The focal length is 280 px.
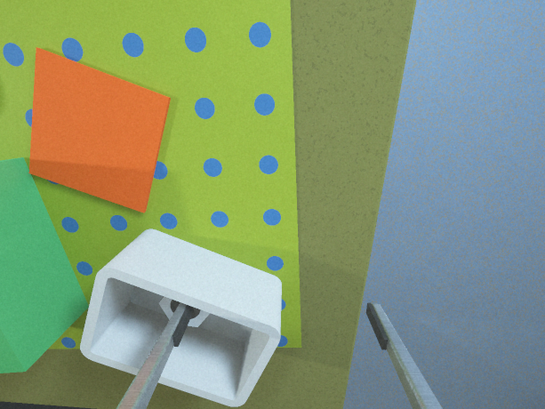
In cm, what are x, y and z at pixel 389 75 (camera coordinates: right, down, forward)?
(6.6, -7.2, 15.4)

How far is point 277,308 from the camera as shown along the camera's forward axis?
17.2 centimetres

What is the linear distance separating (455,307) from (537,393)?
0.642 metres

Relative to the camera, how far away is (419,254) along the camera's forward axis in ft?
3.386

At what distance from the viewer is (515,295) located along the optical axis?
3.514 ft

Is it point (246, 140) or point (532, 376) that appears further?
point (532, 376)

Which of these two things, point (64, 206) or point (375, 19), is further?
point (64, 206)

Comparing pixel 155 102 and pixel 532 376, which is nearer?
pixel 155 102

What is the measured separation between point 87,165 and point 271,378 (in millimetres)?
218

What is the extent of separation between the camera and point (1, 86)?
6.53 inches

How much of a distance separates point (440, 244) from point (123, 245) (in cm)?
109.7

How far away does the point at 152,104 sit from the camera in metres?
0.162

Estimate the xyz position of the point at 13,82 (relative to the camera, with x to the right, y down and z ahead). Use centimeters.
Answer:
(-15.4, -7.3, 16.5)

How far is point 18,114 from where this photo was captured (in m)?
0.171

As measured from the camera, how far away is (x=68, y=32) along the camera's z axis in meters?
0.154

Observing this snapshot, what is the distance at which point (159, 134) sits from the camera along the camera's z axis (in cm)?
16.8

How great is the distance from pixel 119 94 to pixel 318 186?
131 mm

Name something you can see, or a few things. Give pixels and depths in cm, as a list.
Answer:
- tile [95,131]: 16.9 cm
- tray [200,283]: 16.4 cm
